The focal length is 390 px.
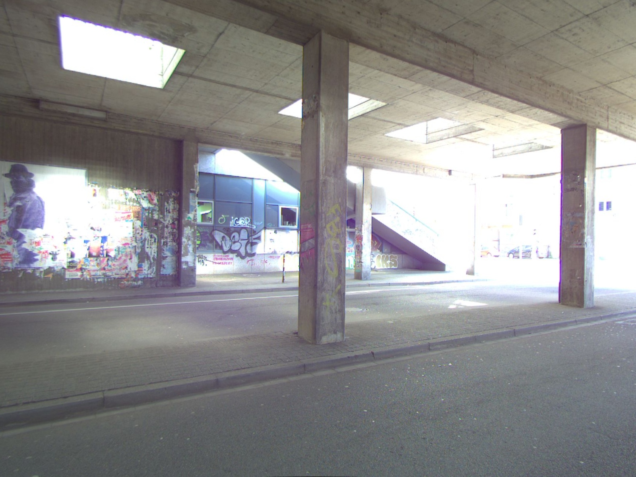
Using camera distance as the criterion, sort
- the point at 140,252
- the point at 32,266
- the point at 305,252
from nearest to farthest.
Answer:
the point at 305,252
the point at 32,266
the point at 140,252

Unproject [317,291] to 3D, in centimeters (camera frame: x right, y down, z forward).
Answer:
(-1, 68, 523)

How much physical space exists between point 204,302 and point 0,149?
661 centimetres

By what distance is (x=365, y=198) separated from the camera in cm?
1602

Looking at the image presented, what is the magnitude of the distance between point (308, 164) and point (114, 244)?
8.46 m

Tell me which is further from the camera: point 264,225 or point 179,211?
point 264,225

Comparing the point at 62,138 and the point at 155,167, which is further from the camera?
the point at 155,167

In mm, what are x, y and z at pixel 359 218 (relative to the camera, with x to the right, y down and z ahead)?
(1710, -782, 15955)

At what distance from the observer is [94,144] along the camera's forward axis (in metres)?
11.1

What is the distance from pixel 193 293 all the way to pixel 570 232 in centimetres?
989

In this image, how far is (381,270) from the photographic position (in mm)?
18782

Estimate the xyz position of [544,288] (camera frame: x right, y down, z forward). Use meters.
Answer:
(7.42, 1.59, 12.84)

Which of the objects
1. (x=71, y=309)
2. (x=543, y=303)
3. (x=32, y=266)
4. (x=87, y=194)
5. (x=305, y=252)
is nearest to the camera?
(x=305, y=252)

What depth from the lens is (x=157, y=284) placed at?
12.0 meters

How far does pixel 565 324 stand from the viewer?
731cm

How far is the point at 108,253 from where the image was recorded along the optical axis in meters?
11.3

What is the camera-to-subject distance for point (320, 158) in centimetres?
524

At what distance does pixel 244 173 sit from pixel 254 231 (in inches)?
96.9

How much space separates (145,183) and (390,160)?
9.80 metres

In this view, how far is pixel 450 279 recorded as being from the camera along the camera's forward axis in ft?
55.3

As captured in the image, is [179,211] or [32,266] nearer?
[32,266]

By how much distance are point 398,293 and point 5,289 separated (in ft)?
34.6

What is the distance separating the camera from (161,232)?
12.1 meters
